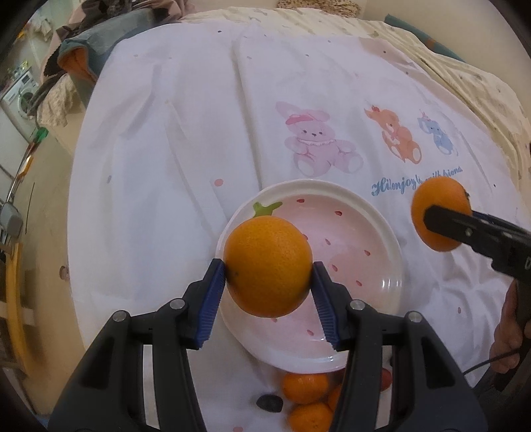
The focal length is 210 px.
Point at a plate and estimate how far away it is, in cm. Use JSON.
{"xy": [391, 252], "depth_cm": 19.8}
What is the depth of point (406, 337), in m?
0.052
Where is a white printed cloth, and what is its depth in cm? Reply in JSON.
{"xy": [186, 139], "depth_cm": 24.8}
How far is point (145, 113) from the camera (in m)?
0.246
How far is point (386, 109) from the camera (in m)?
0.329
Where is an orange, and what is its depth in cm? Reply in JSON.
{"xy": [267, 266], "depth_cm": 10.3}
